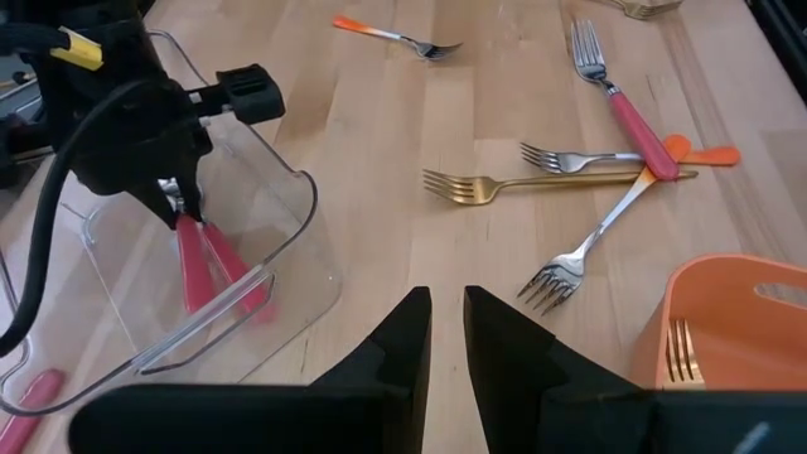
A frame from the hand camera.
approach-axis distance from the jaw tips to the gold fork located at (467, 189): 22.6 centimeters.
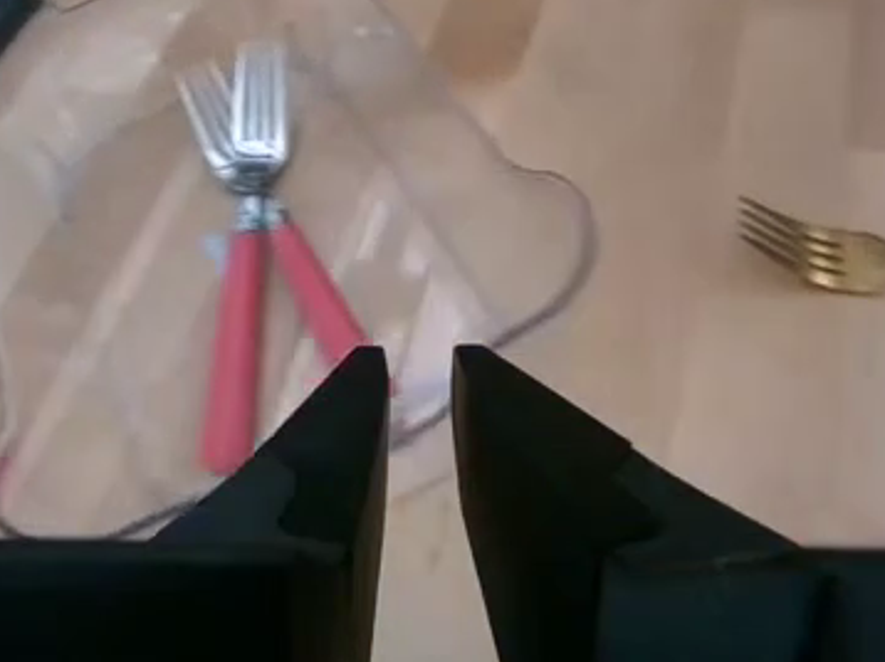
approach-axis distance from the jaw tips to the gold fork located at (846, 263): 17.7 centimeters.
